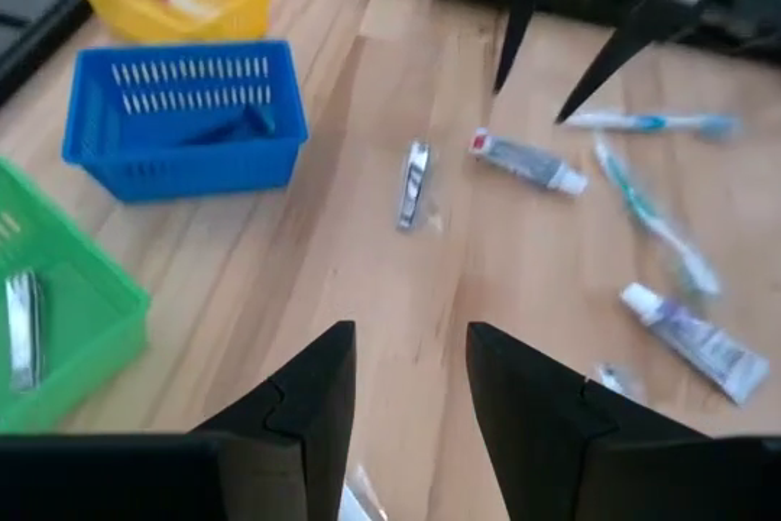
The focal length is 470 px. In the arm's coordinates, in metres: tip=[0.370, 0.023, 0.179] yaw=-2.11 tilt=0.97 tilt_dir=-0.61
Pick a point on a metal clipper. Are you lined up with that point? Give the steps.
Metal clipper: at (22, 313)
Spot straight below the gripper: (356, 491)
Error right in the picture ~ -0.201 m
Error up in the picture ~ 0.087 m
Picture right, in the arm's axes = (cos(yaw), sin(yaw)) = (cos(-2.11), sin(-2.11)) = (-0.513, -0.858)
Picture up, in the arm's axes = (-sin(yaw), cos(yaw)) = (0.858, -0.513)
Move = error right * picture right + error up * picture up = -0.201 * (-0.513, -0.858) + 0.087 * (0.858, -0.513) = (0.178, 0.128) m
New position = tip + move = (0.370, 0.023) + (0.178, 0.128) = (0.548, 0.151) m
Distance to move = sqrt(0.178**2 + 0.128**2) = 0.219 m
Lined up (within 0.02 m)? 0.219 >= 0.02, so no
